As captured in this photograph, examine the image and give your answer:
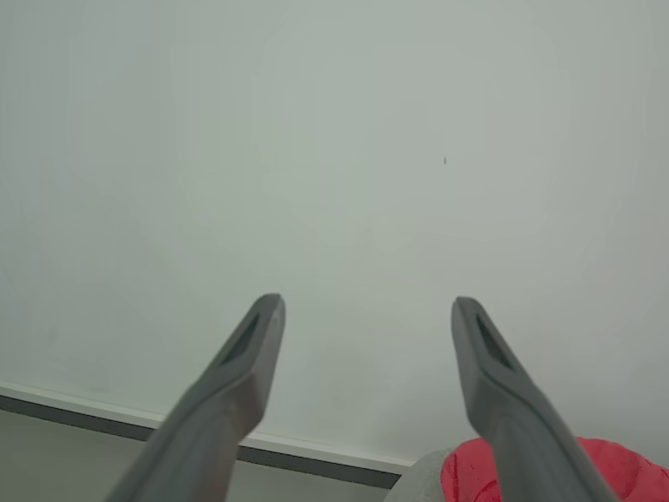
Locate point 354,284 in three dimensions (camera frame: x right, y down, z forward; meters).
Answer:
(0.030, 0.049, 0.628)

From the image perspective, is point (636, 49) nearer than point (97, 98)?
Yes

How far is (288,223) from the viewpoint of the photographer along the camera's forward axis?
0.62 meters

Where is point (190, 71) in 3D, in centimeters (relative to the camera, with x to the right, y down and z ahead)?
(-18.2, -22.7, 57.3)

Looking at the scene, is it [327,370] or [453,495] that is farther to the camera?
[327,370]

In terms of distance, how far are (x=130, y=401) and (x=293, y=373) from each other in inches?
12.62

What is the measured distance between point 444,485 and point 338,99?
1.476ft

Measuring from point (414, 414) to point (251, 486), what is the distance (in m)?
0.32

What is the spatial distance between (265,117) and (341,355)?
1.204 ft

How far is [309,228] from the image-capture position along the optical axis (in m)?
0.61

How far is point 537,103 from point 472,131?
8.1 cm

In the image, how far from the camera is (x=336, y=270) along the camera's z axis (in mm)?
626

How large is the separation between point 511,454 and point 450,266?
539 mm

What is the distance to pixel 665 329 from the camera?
0.56 m

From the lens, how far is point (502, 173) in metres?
0.54

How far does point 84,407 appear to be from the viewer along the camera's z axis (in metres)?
0.80

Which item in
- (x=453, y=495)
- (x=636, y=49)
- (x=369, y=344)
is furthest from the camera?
(x=369, y=344)

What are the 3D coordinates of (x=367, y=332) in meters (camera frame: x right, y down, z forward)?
(0.051, 0.126, 0.650)

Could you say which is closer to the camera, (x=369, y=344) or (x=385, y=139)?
(x=385, y=139)

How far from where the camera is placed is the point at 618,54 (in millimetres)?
468

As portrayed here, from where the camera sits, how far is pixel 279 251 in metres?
0.63

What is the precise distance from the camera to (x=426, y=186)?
56.1 centimetres

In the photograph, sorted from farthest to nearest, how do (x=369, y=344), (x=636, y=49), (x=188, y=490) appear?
(x=369, y=344) → (x=636, y=49) → (x=188, y=490)
